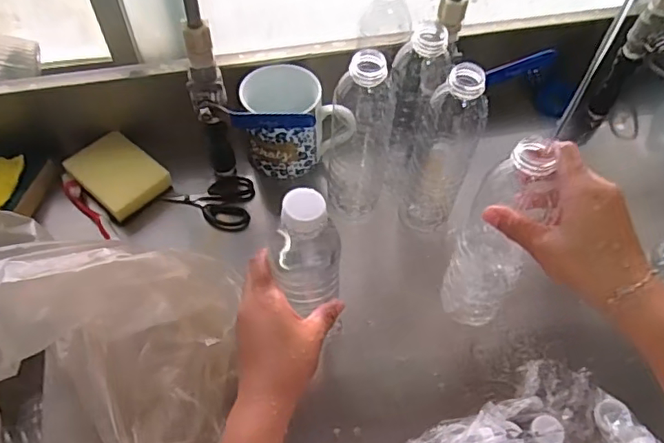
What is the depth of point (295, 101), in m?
0.592
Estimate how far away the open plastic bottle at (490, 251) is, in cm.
48.6
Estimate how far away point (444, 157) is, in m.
0.539
